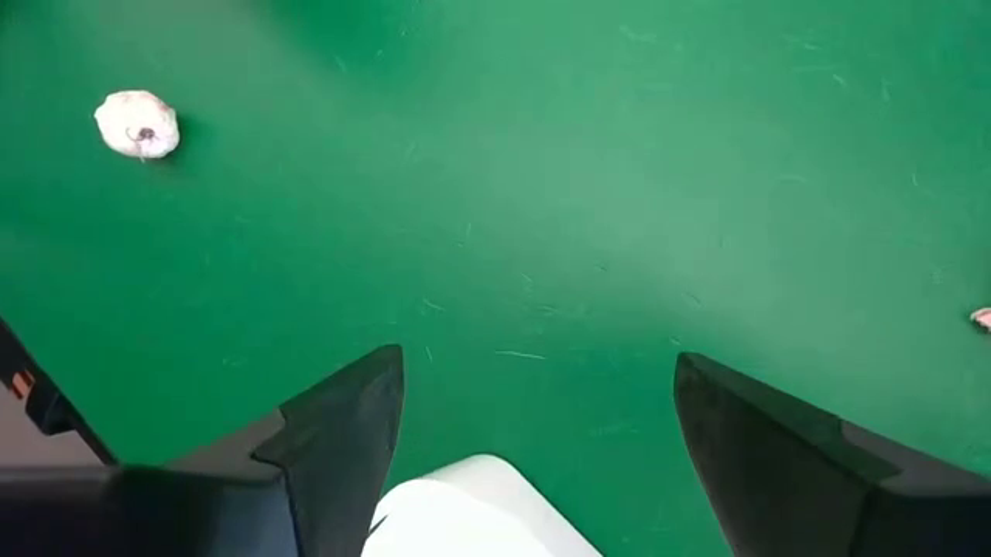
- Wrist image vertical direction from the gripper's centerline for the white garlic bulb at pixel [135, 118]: Up.
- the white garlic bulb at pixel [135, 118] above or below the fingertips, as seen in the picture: Above.
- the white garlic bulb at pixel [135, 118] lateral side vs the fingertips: Left.
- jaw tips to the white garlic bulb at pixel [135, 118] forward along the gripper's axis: 242mm.
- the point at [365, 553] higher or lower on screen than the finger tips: Lower.
